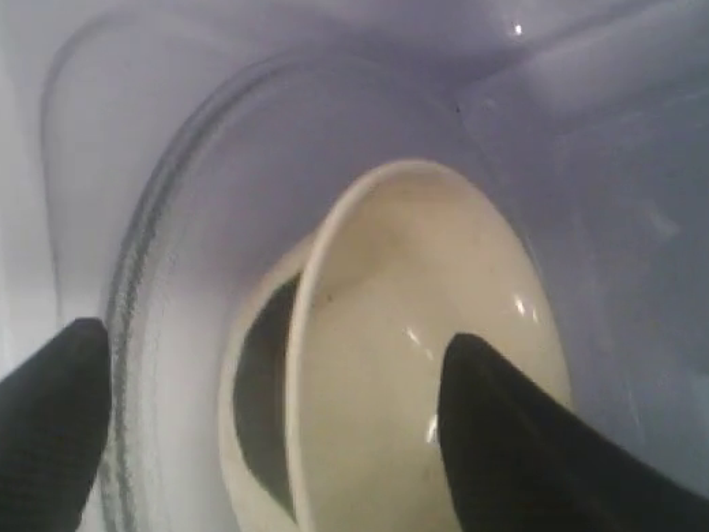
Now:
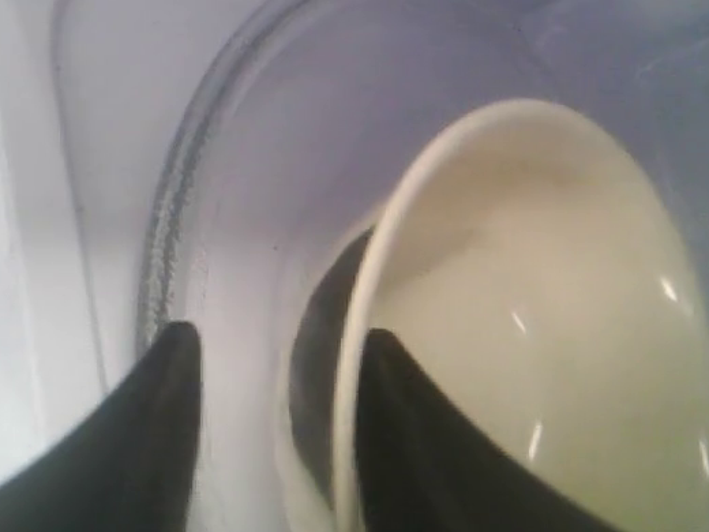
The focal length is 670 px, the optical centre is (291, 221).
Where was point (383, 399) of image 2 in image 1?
on the gripper
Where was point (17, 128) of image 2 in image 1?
[5, 185]
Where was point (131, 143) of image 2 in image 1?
[103, 200]
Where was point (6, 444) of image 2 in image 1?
out of view
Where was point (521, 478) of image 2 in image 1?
on the gripper
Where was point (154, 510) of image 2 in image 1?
on the gripper
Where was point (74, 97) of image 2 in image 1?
[56, 159]
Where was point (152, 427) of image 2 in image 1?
on the gripper
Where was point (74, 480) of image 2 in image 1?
on the gripper
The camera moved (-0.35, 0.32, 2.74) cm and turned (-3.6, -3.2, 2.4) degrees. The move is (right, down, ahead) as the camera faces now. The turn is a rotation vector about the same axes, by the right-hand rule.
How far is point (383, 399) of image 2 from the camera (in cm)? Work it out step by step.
Match in image 1: it moves with the camera, so can't triangulate
Depth by eye ~ 10.3 cm
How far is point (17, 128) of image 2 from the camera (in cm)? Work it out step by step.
Match in image 1: (5, 185)
Lens distortion: small
Without the rotation = (5, 185) rotated by (3.6, 3.2, -2.4) degrees = (45, 155)
Shift in x = 45 - 17 = 28 px
Pixels from centre = 45 - 291 = -246 px
Depth = (focal length * move right - pixels from centre * move ahead) / shift = (670 * (-0.35) - (-246) * 2.74) / 28 = (-234.5 - (-674.04)) / 28 = 439.54 / 28 = 15.7 cm
